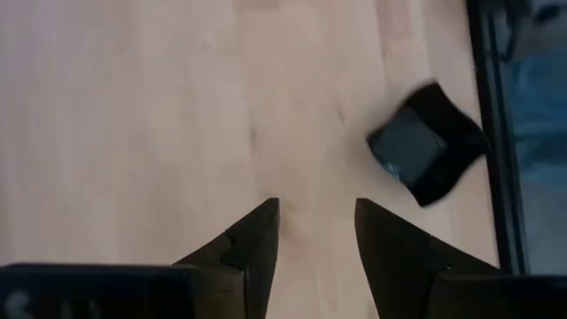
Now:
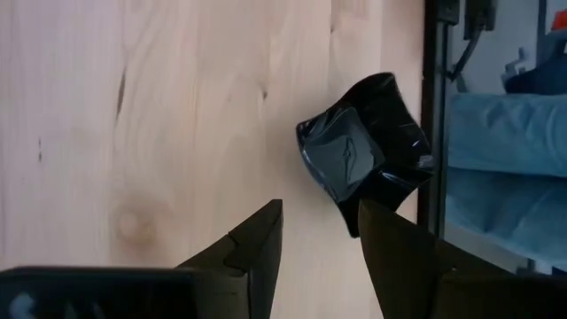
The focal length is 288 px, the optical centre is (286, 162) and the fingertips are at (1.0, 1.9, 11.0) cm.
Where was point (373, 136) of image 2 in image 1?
[433, 128]
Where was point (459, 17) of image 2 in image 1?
[500, 9]
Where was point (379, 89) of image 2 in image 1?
[427, 96]
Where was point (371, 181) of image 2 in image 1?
[438, 161]
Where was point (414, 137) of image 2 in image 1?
[463, 124]
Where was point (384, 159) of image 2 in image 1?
[446, 143]
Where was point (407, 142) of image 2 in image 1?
[457, 129]
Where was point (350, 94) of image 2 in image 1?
[403, 104]
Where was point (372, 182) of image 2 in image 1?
[439, 161]
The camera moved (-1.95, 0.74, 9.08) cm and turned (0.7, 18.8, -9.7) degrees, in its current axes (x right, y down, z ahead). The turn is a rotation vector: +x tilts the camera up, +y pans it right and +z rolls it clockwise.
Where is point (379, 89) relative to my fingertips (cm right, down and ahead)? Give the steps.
Same point in image 1: (427, 96)
Lens distortion: small
Without the rotation = (427, 96) rotated by (-0.7, -18.8, 9.7) degrees = (331, 121)
Shift in x = 331 - 379 = -48 px
Pixels from centre = 331 - 286 = 45 px
Depth = (focal length * move right - pixels from centre * move ahead) / shift = (288 * (-1.95) - 45 * 9.08) / (-48) = (-561.6 - 408.6) / (-48) = -970.2 / (-48) = 20.2 cm
Right of the camera = (x - centre x) * depth / focal length = (379 - 286) * 20.2 / 288 = 6.5 cm
Down from the camera = (y - centre y) * depth / focal length = (89 - 162) * 20.2 / 288 = -5.1 cm
Offset = (right, down, depth) - fingertips = (6.5, -5.1, 20.2) - (1.0, 1.9, 11.0) = (5.5, -7.0, 9.2) cm
Between the fingers? no
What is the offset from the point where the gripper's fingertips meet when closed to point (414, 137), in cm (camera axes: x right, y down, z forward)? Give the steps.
Same point in image 1: (463, 124)
Lens distortion: small
Without the rotation = (463, 124) rotated by (-0.7, -18.8, 9.7) degrees = (354, 151)
Shift in x = 354 - 414 = -60 px
Pixels from centre = 354 - 286 = 68 px
Depth = (focal length * move right - pixels from centre * move ahead) / shift = (288 * (-1.95) - 68 * 9.08) / (-60) = (-561.6 - 617.44) / (-60) = -1179.04 / (-60) = 19.7 cm
Right of the camera = (x - centre x) * depth / focal length = (414 - 286) * 19.7 / 288 = 8.8 cm
Down from the camera = (y - centre y) * depth / focal length = (137 - 162) * 19.7 / 288 = -1.7 cm
Offset = (right, down, depth) - fingertips = (8.8, -1.7, 19.7) - (1.0, 1.9, 11.0) = (7.8, -3.6, 8.7) cm
Between the fingers? no
